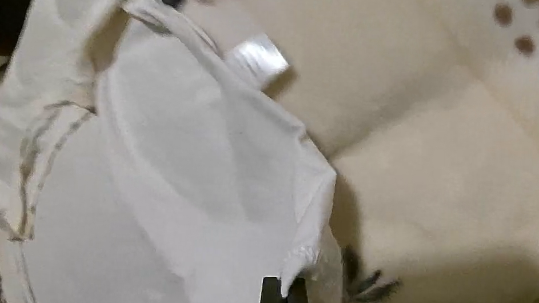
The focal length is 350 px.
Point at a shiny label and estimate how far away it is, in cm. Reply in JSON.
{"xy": [257, 58], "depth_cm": 18.7}
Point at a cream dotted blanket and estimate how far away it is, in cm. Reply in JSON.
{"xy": [428, 95], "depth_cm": 16.0}
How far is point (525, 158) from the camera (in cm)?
14.3
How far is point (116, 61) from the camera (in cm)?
23.7
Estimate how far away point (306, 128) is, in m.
0.187
